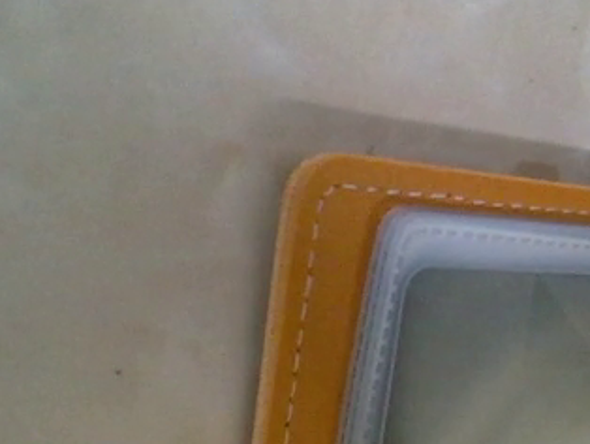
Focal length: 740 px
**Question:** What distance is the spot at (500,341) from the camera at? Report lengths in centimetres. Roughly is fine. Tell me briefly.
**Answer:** From the lens, the spot at (500,341) is about 9 centimeters away.

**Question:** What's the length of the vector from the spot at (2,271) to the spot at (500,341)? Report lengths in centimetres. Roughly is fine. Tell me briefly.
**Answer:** The estimated distance from the spot at (500,341) to the spot at (2,271) is 6 centimeters.

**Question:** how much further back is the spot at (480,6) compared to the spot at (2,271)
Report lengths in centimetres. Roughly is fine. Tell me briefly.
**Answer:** The depth of the spot at (480,6) exceeds that of the spot at (2,271) by 2 centimeters.

